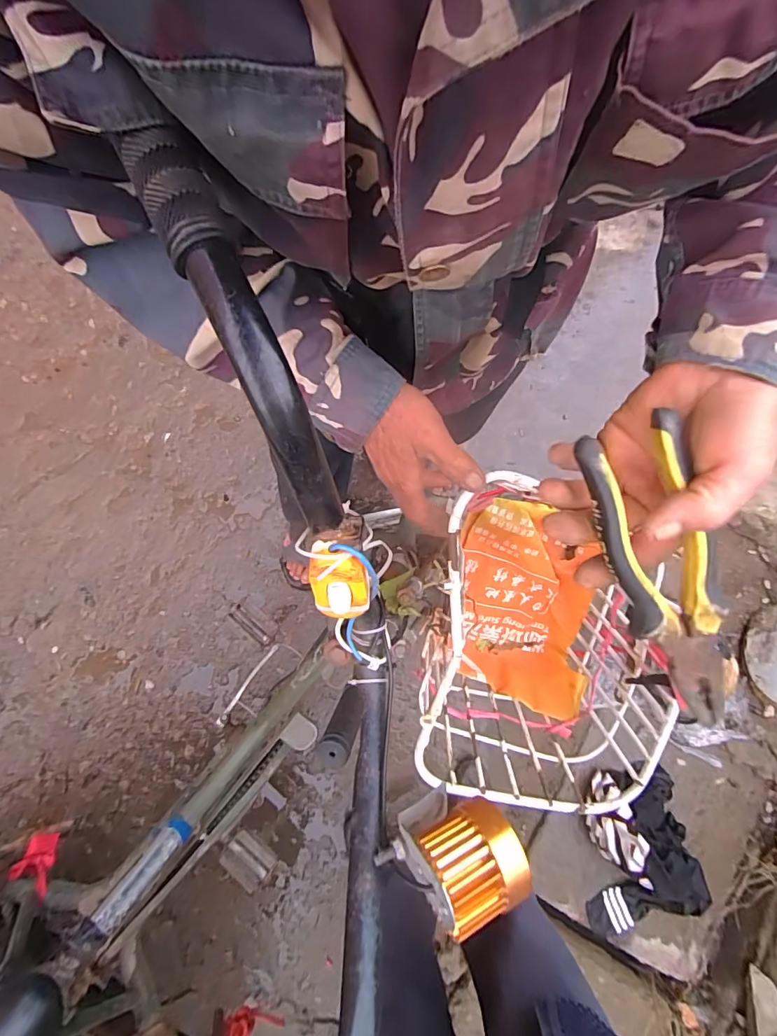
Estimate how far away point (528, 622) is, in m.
0.545
